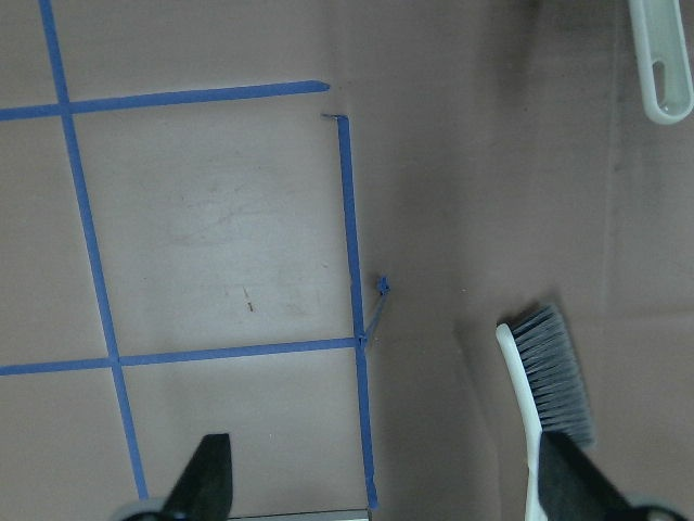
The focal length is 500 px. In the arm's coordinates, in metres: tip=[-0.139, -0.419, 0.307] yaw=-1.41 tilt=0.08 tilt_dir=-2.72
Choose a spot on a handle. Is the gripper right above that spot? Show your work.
Handle: at (656, 18)
Going straight down, the gripper lands at: (358, 259)
Gap right in the picture ~ 0.232 m
Gap up in the picture ~ 0.194 m
Picture right, in the arm's axes = (cos(yaw), sin(yaw)) = (cos(-1.41), sin(-1.41)) = (0.160, -0.987)
Picture up, in the arm's axes = (-sin(yaw), cos(yaw)) = (0.987, 0.160)
Move = gap right * picture right + gap up * picture up = 0.232 * (0.160, -0.987) + 0.194 * (0.987, 0.160) = (0.229, -0.198) m
Goal = tip + move = (-0.139, -0.419) + (0.229, -0.198) = (0.090, -0.617) m
Distance to move = sqrt(0.229**2 + (-0.198)**2) = 0.303 m
Lined up (within 0.02 m)? 0.303 >= 0.02, so no
